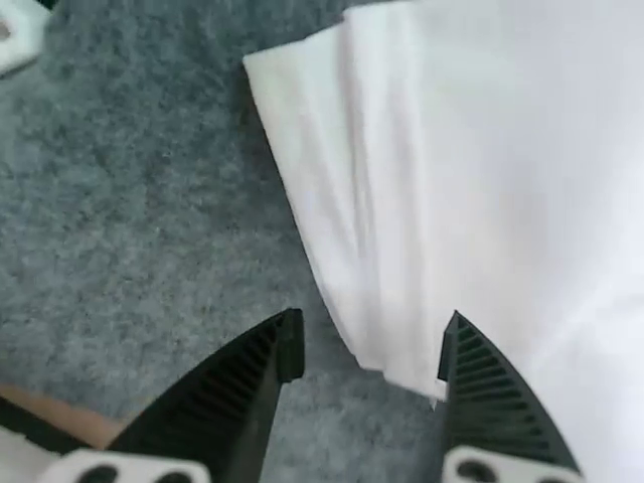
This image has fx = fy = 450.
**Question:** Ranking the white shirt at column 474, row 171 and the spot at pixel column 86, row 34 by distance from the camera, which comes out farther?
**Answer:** the white shirt at column 474, row 171

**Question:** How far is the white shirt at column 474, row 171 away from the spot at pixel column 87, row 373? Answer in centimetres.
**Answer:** 15.7 centimetres

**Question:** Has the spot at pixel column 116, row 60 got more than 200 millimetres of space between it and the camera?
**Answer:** no

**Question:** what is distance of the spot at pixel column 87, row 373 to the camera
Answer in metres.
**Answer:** 0.172 metres

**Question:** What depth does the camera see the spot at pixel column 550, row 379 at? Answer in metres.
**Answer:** 0.174 metres

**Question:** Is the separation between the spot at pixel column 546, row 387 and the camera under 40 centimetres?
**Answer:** yes

